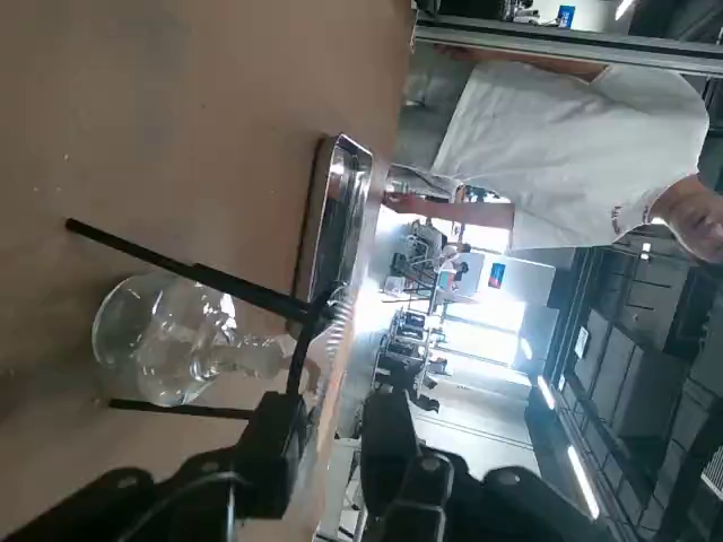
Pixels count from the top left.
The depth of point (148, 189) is 10.0 inches.
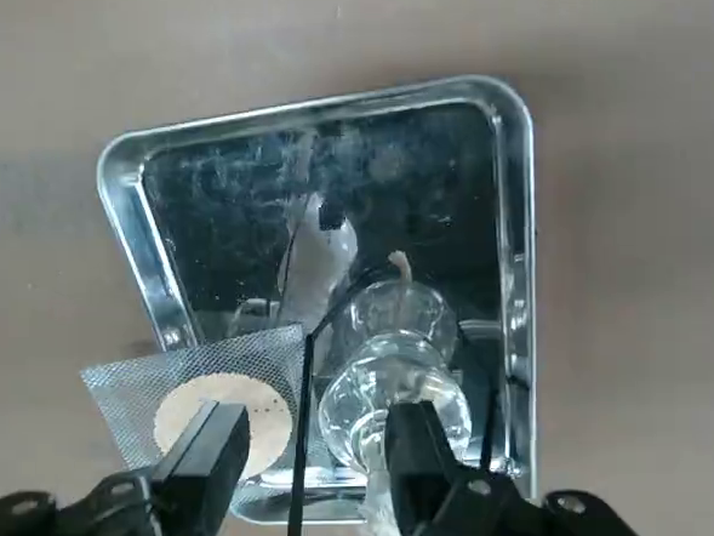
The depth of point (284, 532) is 13.9 inches.
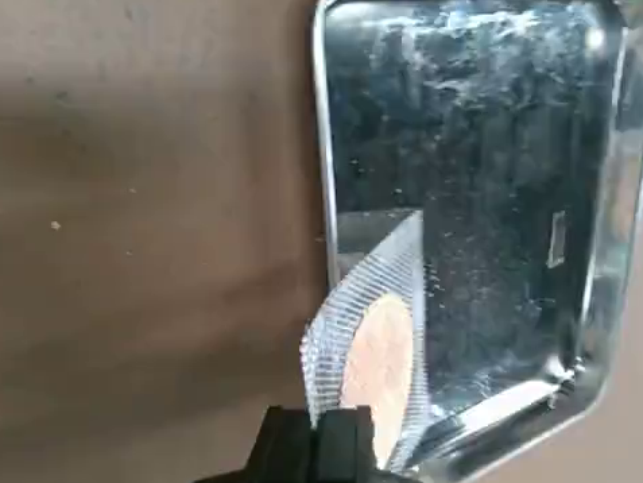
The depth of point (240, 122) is 7.6 inches.
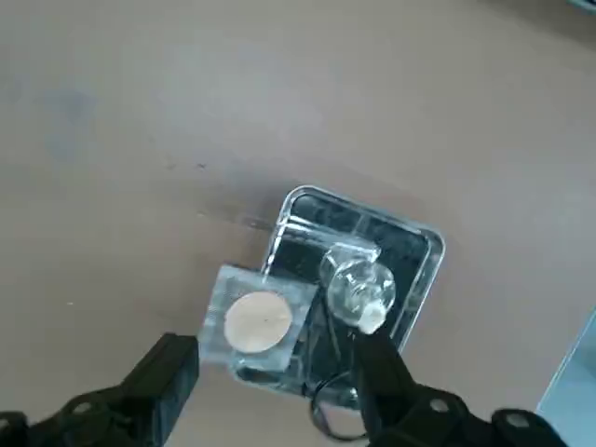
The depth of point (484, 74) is 16.3 inches.
